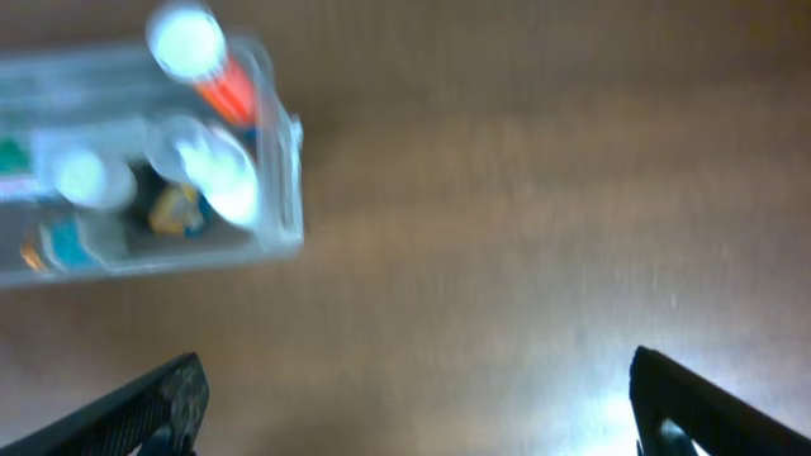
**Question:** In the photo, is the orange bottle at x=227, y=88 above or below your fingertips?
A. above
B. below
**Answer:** A.

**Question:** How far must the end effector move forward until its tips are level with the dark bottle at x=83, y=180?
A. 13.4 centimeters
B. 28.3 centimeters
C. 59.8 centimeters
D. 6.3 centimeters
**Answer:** A.

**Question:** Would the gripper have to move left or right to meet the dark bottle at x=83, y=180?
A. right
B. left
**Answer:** B.

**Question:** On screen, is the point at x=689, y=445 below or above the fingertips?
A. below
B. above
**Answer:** A.

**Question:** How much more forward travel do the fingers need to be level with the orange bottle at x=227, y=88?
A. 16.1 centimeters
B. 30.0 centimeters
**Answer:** A.

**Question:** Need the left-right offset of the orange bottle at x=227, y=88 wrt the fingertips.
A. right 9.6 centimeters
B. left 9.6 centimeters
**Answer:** B.

